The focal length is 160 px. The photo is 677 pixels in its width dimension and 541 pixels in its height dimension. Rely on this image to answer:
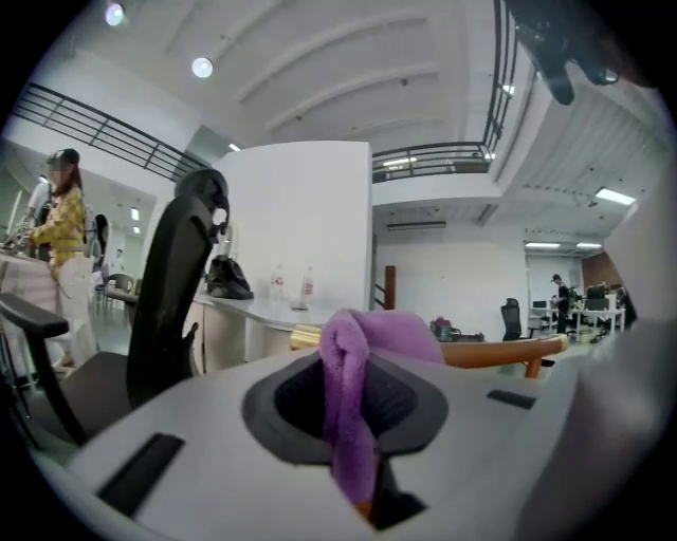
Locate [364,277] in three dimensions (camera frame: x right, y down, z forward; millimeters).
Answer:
(145, 38, 892)

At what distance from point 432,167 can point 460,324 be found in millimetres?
2950

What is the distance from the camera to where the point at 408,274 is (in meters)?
3.179

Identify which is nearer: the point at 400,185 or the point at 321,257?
the point at 321,257

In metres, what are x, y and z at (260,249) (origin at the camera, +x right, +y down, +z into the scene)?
(-0.689, -0.184, 1.319)

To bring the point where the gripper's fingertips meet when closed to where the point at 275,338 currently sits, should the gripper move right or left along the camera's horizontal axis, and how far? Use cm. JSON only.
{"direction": "left", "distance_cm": 21.0}

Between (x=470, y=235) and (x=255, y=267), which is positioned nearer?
(x=255, y=267)

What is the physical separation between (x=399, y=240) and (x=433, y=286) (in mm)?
1225

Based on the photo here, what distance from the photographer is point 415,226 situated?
2.734 metres

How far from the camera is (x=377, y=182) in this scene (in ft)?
8.572

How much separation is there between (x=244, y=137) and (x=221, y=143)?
0.704 m

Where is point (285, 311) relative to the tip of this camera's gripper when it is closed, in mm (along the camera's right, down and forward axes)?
(-218, 106, 485)

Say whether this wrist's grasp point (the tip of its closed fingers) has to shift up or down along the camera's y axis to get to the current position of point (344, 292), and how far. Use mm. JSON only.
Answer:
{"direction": "down", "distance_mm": 72}

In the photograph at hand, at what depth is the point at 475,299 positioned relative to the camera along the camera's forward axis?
250.1 centimetres

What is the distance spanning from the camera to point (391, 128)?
3681 mm

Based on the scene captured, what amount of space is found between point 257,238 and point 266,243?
0.525 ft

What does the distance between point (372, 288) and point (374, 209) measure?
1.972 m

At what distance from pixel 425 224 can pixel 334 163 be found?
2.180 meters

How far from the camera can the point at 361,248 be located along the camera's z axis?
924 millimetres

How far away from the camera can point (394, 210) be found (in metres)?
2.913

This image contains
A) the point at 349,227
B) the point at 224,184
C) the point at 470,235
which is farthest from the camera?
the point at 470,235

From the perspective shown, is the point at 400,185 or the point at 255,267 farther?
the point at 400,185

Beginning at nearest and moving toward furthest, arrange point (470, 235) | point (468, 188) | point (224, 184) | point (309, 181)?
point (224, 184) < point (309, 181) < point (468, 188) < point (470, 235)

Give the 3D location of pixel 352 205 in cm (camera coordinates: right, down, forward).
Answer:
(9.2, -42.9, 99.9)

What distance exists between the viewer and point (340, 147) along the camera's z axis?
1.142m

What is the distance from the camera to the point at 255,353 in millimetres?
1169

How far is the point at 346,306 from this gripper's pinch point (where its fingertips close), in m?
0.801
